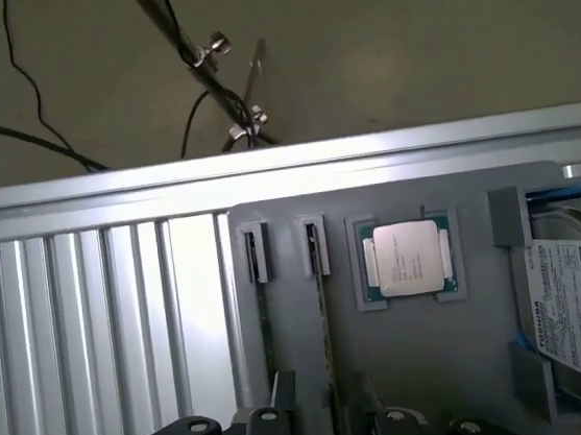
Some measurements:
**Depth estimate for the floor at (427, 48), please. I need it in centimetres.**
113.0 cm

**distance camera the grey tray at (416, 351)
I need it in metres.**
0.247 m

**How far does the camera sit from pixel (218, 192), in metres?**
0.273 m

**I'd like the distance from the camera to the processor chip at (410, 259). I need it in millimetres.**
237 mm

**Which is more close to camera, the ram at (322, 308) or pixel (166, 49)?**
the ram at (322, 308)

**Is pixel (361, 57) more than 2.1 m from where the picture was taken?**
no

